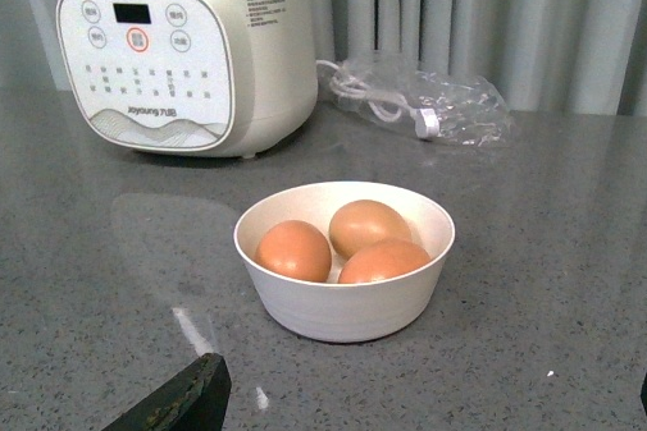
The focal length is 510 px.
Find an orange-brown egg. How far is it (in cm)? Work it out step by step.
Position in the image: (363, 223)
Endpoints: (330, 235), (400, 216)
Span in the image = sqrt((400 - 330)^2 + (235 - 216)^2) = 73 px
True span ≈ 4.4 cm
Depth = focal length * true span / span in the image = 510 * 4.4 / 73 = 30.7 cm
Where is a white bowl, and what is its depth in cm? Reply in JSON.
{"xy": [335, 312], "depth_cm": 24.6}
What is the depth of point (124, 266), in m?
0.333
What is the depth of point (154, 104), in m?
0.434
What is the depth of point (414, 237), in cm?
31.4
